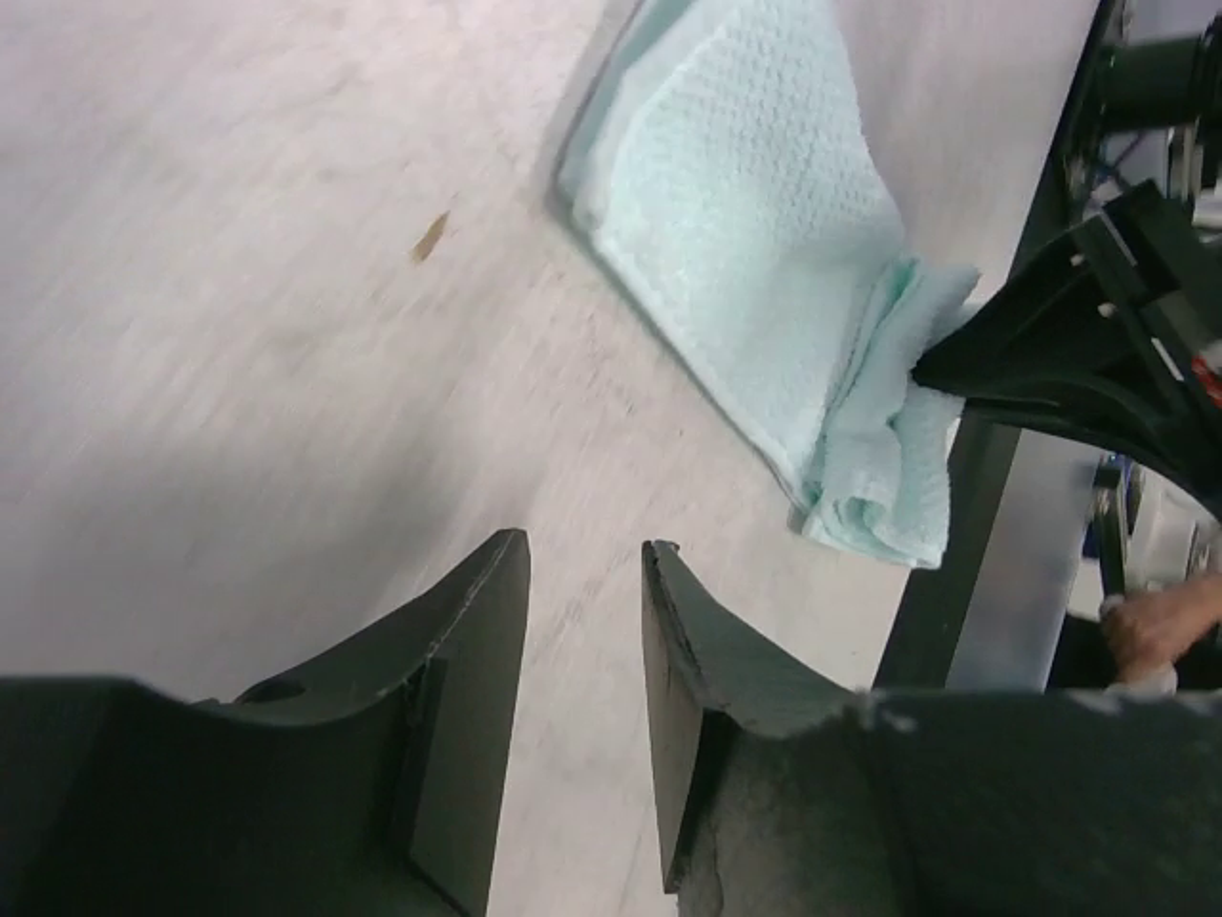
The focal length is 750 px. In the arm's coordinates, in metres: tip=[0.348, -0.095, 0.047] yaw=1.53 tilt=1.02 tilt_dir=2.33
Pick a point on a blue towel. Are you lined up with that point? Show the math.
Blue towel: pixel (718, 180)
Where the gripper would land if lowered vertically: (471, 518)
Gap right in the picture ≈ 0.097 m
Gap up in the picture ≈ 0.084 m
Picture right, in the arm's axes = (cos(yaw), sin(yaw)) = (cos(1.53), sin(1.53)) = (0.041, 0.999)
Picture up, in the arm's axes = (-sin(yaw), cos(yaw)) = (-0.999, 0.041)
Move = gap right * picture right + gap up * picture up = 0.097 * (0.041, 0.999) + 0.084 * (-0.999, 0.041) = (-0.080, 0.100) m
Target = tip + move = (0.348, -0.095) + (-0.080, 0.100) = (0.268, 0.005) m
Length of the move = sqrt((-0.080)^2 + 0.100^2) = 0.128 m
Lined up (within 0.02 m)? 0.128 >= 0.02, so no
